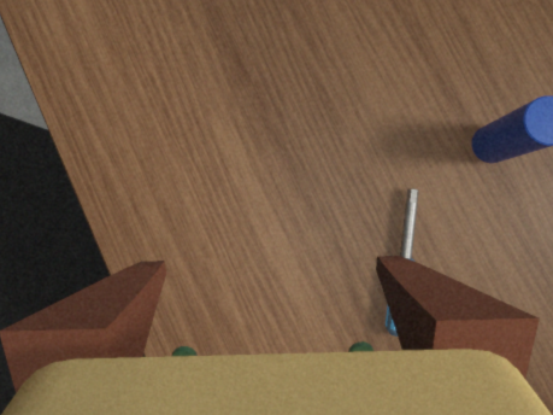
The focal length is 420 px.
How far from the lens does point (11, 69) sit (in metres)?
1.086

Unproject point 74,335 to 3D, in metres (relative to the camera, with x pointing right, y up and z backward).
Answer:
(-0.041, -0.026, -0.086)

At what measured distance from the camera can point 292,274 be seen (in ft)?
1.065

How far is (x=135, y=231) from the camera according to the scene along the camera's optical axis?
33.4 centimetres

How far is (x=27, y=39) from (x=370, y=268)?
336 mm

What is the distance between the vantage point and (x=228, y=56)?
333 millimetres

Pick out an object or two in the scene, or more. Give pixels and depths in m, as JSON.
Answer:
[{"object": "cylinder", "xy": [525, 130], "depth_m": 0.242}]

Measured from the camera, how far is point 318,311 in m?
0.323

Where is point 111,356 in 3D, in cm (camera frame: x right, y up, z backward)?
(-3.4, -3.1, -8.9)

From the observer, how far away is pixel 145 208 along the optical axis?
0.334m

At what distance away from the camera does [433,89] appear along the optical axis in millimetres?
322

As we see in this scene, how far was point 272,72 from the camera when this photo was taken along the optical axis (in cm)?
33.0
